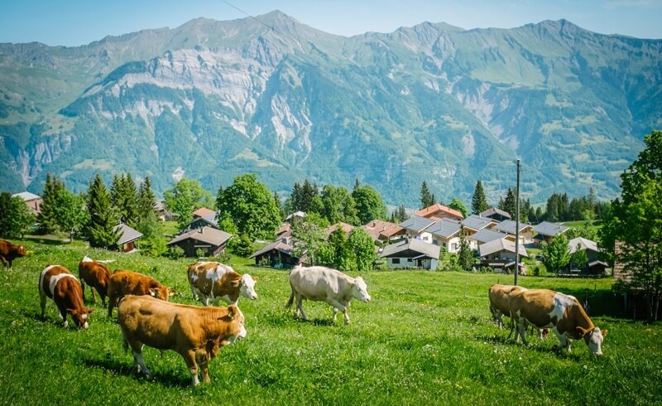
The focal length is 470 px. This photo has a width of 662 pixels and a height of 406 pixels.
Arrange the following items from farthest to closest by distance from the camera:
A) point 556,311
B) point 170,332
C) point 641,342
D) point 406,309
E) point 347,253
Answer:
point 347,253, point 406,309, point 641,342, point 556,311, point 170,332

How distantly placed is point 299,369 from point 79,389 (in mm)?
4703

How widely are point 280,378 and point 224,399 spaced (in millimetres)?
1596

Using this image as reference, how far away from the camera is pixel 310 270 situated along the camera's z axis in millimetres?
18734

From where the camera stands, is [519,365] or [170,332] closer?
[170,332]

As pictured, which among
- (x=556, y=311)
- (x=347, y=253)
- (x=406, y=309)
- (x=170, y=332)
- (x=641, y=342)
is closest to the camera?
(x=170, y=332)

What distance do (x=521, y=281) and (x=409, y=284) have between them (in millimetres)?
19667

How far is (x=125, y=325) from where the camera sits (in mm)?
10664

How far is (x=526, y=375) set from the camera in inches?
478

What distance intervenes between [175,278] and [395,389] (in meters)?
15.3

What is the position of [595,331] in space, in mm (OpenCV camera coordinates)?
(8343, 4061, 14812)

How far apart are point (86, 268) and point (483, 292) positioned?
39809 mm

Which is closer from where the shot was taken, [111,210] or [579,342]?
[579,342]

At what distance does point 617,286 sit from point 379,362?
33.1m

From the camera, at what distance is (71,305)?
13.5 m

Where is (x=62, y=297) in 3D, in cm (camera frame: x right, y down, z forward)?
(-767, 271, 1341)

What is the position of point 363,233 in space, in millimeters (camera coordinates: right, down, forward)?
(5362, 4955, 77000)

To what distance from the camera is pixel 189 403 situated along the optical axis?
9328 millimetres

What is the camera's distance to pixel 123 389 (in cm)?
962

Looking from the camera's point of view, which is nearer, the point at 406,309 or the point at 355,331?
the point at 355,331

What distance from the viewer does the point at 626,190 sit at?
41531 mm

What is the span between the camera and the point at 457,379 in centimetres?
1170

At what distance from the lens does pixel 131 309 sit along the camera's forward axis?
1078cm
